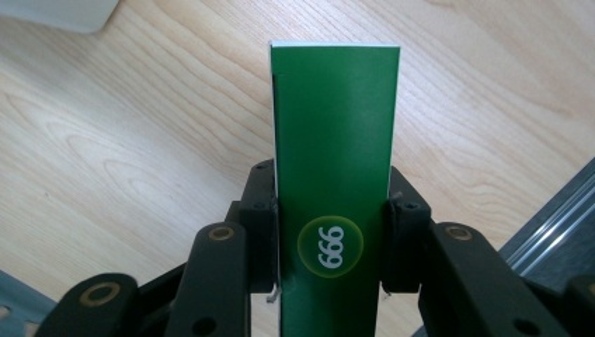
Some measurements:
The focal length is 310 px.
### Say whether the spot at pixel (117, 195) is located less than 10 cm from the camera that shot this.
no

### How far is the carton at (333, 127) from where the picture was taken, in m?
It's roughly 0.077 m from the lens.

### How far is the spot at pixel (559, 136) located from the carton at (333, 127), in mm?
Around 220 mm, point to point.

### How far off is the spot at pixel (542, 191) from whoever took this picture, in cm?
Close to 22.1 cm.

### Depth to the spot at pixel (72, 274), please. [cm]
23.9 cm.

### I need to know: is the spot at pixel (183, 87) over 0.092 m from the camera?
yes

